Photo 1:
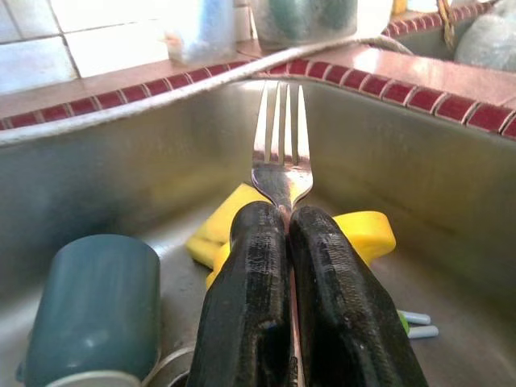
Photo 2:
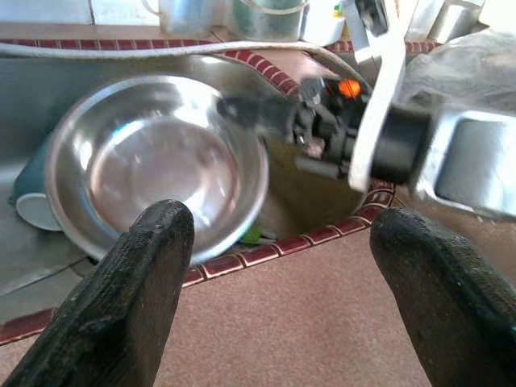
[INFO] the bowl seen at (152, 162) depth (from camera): 26.0 cm
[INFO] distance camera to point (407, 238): 8.3 cm
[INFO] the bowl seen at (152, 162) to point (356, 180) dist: 15.9 cm
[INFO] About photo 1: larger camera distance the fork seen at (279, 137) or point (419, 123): point (419, 123)
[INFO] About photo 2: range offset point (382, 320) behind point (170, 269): 6.1 cm
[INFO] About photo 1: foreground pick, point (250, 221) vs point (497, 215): point (250, 221)
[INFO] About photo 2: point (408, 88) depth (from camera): 50.9 cm
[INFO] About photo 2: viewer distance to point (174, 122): 26.5 cm
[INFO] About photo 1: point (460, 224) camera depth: 21.6 cm
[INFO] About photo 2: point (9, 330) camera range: 11.8 cm
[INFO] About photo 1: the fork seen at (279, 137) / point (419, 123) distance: 12.9 cm
